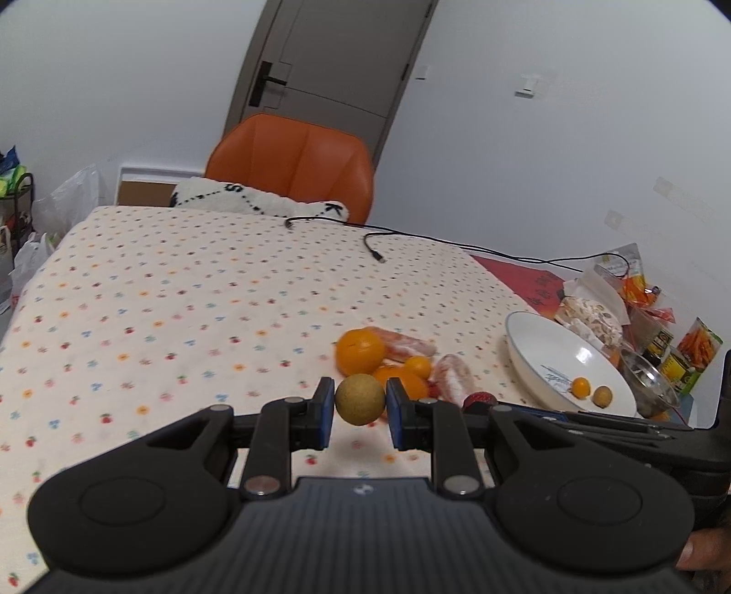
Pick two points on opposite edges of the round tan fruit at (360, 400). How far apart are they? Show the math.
True size ≈ 2.3 cm
Endpoints: (360, 373), (360, 426)
Apparent size = 426 - 373 = 53 px
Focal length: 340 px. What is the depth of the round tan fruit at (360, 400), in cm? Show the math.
Distance from the camera = focal length × true size / apparent size = 340 × 2.3 / 53 = 14.8 cm
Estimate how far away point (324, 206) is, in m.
0.87
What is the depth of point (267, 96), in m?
1.36
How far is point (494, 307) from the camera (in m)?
0.50
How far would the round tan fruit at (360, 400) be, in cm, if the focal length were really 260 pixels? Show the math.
Distance from the camera = focal length × true size / apparent size = 260 × 2.3 / 53 = 11.3 cm
